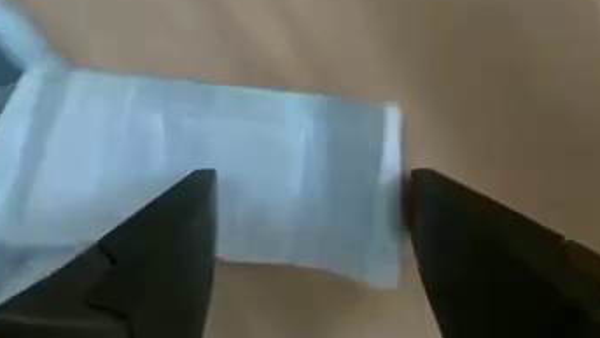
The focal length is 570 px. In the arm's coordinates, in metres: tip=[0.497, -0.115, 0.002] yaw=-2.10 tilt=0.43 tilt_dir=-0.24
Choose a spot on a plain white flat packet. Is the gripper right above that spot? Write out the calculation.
Plain white flat packet: pixel (261, 160)
Spot straight below the gripper: (325, 188)
Error right in the image ≈ -0.012 m
Error up in the image ≈ 0.005 m
Image right, in the arm's axes = (cos(yaw), sin(yaw)) = (cos(-2.10), sin(-2.10)) = (-0.505, -0.863)
Image up, in the arm's axes = (-sin(yaw), cos(yaw)) = (0.863, -0.505)
Move = error right * image right + error up * image up = -0.012 * (-0.505, -0.863) + 0.005 * (0.863, -0.505) = (0.010, 0.008) m
Target = tip + move = (0.497, -0.115) + (0.010, 0.008) = (0.507, -0.107) m
Length of the move = sqrt(0.010^2 + 0.008^2) = 0.013 m
Lined up (within 0.02 m)? 0.013 < 0.02, so yes
